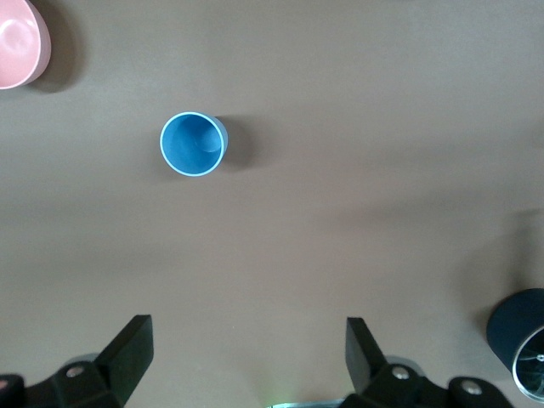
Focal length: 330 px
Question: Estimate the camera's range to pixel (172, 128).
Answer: 42.2 centimetres.

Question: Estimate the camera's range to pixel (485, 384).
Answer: 9.6 centimetres.

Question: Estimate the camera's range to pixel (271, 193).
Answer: 52.6 centimetres.

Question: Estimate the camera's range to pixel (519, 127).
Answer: 48.8 centimetres.

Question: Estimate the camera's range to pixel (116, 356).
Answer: 11.6 centimetres.

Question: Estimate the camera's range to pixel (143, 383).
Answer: 65.1 centimetres.

